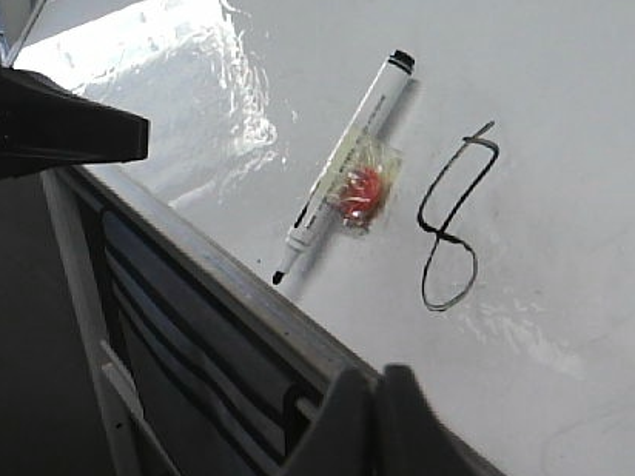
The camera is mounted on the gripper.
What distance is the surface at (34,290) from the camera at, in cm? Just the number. 112.5
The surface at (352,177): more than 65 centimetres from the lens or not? No.
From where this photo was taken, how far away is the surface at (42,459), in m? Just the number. 1.238
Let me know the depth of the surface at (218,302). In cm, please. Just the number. 48.0
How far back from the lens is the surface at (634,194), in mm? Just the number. 290
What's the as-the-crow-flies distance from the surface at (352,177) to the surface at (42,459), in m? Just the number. 1.029
